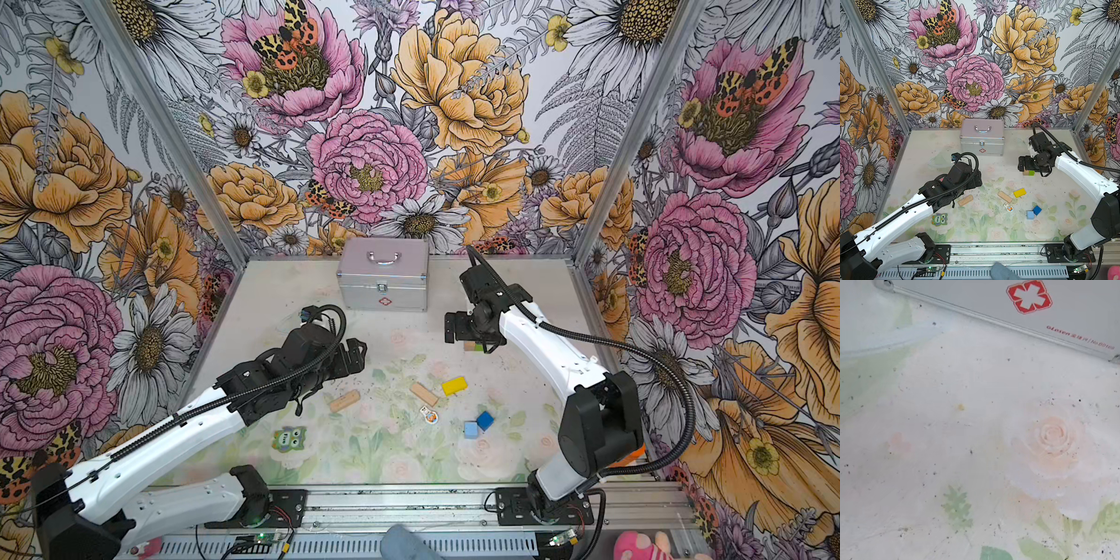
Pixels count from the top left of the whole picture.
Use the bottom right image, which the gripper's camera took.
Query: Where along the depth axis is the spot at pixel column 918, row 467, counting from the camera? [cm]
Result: Around 30.6 cm.
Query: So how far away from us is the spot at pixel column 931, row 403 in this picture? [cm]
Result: Roughly 33.0 cm from the viewpoint.
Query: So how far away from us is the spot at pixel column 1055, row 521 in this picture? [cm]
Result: The spot at pixel column 1055, row 521 sits about 31.1 cm away.
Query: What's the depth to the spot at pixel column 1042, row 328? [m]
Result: Approximately 0.370 m.
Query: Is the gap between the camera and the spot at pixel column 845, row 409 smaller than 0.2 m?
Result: nope
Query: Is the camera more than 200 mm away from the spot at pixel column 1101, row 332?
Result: yep
